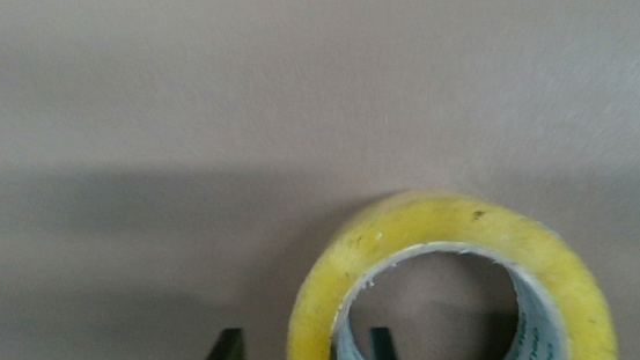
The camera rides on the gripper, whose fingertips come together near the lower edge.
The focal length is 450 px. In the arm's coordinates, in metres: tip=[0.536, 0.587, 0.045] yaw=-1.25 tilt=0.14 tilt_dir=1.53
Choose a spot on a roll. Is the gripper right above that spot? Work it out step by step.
Roll: at (306, 340)
Spot straight below the gripper: (306, 349)
Offset right in the image ~ 0.001 m
Offset up in the image ~ 0.007 m
Image right, in the arm's axes = (cos(yaw), sin(yaw)) = (cos(-1.25), sin(-1.25)) = (0.315, -0.949)
Image up, in the arm's axes = (-sin(yaw), cos(yaw)) = (0.949, 0.315)
Move = offset right * image right + offset up * image up = 0.001 * (0.315, -0.949) + 0.007 * (0.949, 0.315) = (0.007, 0.001) m
Goal = tip + move = (0.536, 0.587) + (0.007, 0.001) = (0.543, 0.588) m
Distance to move = sqrt(0.007**2 + 0.001**2) = 0.007 m
Lined up (within 0.02 m)? 0.007 < 0.02, so yes
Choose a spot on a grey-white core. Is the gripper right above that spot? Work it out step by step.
Grey-white core: at (536, 344)
Spot straight below the gripper: (306, 349)
Offset right in the image ~ 0.085 m
Offset up in the image ~ -0.002 m
Image right, in the arm's axes = (cos(yaw), sin(yaw)) = (cos(-1.25), sin(-1.25)) = (0.315, -0.949)
Image up, in the arm's axes = (-sin(yaw), cos(yaw)) = (0.949, 0.315)
Move = offset right * image right + offset up * image up = 0.085 * (0.315, -0.949) + (-0.002) * (0.949, 0.315) = (0.025, -0.081) m
Goal = tip + move = (0.536, 0.587) + (0.025, -0.081) = (0.561, 0.506) m
Distance to move = sqrt(0.025**2 + (-0.081)**2) = 0.085 m
Lined up (within 0.02 m)? 0.085 >= 0.02, so no
